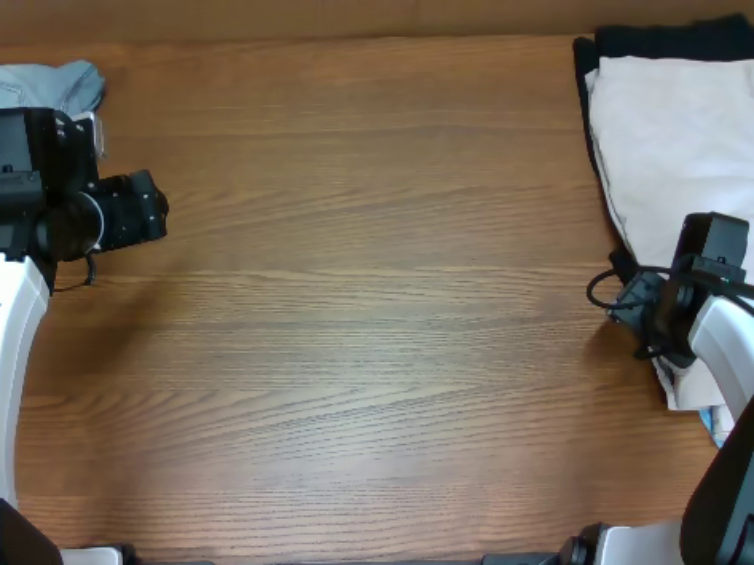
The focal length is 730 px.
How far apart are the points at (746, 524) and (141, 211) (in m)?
0.55
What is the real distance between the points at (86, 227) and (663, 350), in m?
0.63
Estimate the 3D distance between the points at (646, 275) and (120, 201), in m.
0.58
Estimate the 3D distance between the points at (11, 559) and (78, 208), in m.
0.33
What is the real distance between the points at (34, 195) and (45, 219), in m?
0.05
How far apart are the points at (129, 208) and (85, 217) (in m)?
0.05
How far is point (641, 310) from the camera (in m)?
0.82
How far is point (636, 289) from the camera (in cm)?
82.3
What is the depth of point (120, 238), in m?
0.69
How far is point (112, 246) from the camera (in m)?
0.70
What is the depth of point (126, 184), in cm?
68.5
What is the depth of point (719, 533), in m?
0.45
